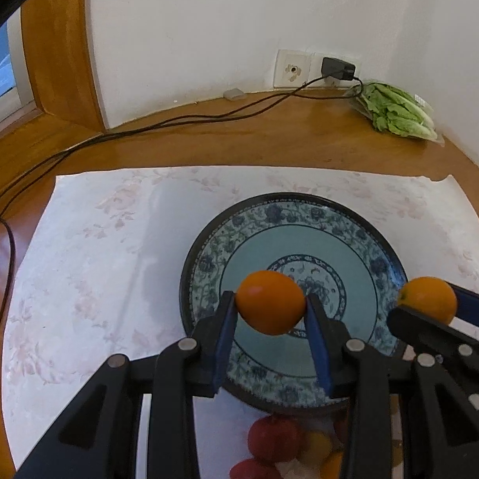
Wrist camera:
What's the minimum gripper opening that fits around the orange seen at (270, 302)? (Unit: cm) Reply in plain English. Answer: Close to 3.3 cm.
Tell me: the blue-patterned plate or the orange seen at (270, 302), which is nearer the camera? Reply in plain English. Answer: the orange
